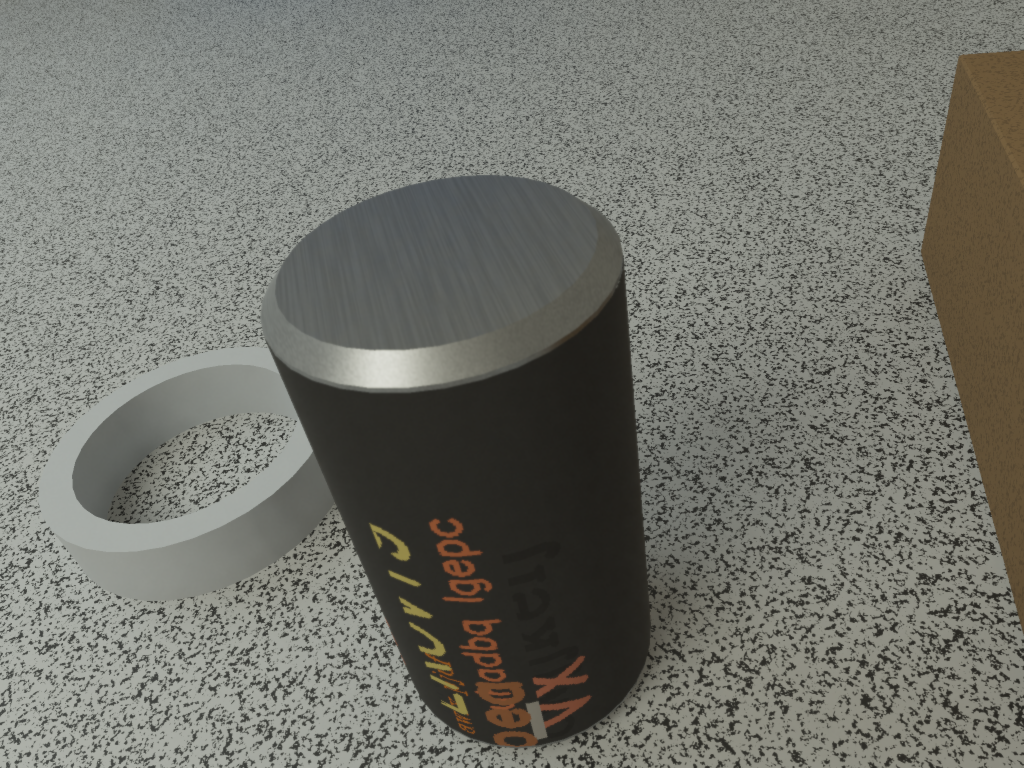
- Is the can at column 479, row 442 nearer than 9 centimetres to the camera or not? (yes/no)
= No
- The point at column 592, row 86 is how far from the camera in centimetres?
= 52.4
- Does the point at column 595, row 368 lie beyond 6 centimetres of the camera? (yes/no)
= Yes
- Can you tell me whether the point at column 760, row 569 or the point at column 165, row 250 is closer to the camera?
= point at column 760, row 569
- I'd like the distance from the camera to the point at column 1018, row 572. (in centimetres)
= 20.5
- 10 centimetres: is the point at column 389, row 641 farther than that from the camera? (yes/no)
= Yes
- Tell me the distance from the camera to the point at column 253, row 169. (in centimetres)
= 50.4
